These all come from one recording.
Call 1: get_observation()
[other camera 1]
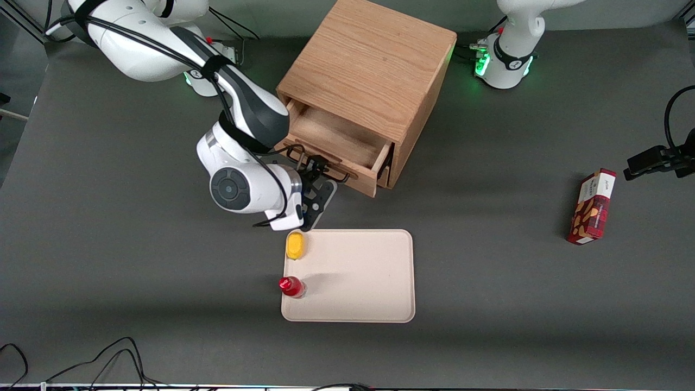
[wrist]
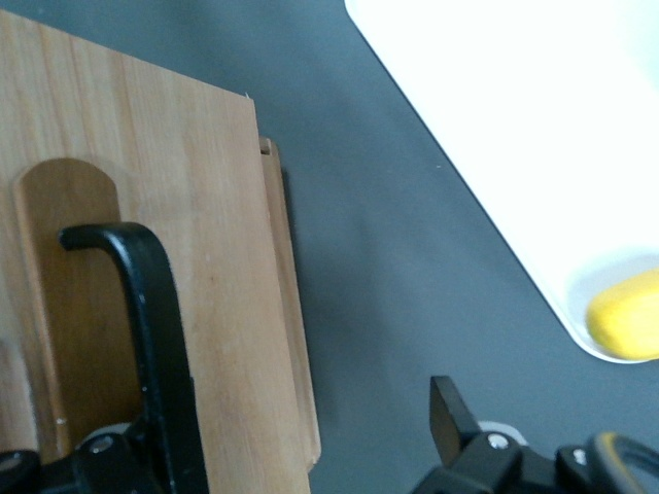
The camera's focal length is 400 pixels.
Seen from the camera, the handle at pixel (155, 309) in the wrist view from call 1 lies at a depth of 4 inches.
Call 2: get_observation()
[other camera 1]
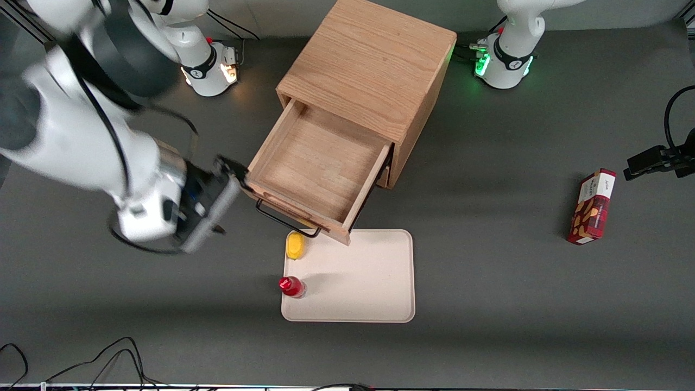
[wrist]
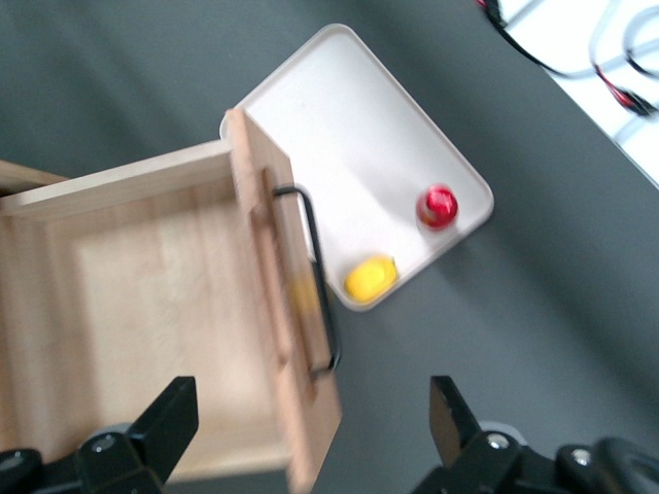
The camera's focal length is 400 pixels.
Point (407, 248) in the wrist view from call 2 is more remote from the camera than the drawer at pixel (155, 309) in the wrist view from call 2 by 8 inches.
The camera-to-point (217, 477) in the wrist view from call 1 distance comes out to 7 inches.
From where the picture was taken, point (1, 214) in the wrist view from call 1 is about 5 inches away.
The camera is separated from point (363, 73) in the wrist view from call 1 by 14 inches.
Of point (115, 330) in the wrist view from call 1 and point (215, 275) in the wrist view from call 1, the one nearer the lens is point (115, 330) in the wrist view from call 1.
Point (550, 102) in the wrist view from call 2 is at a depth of 22 inches.
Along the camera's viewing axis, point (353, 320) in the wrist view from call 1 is 15 inches out.
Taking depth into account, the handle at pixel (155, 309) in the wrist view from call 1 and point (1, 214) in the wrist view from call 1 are 2 inches apart.
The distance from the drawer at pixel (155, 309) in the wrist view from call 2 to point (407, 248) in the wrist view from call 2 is 14 inches.
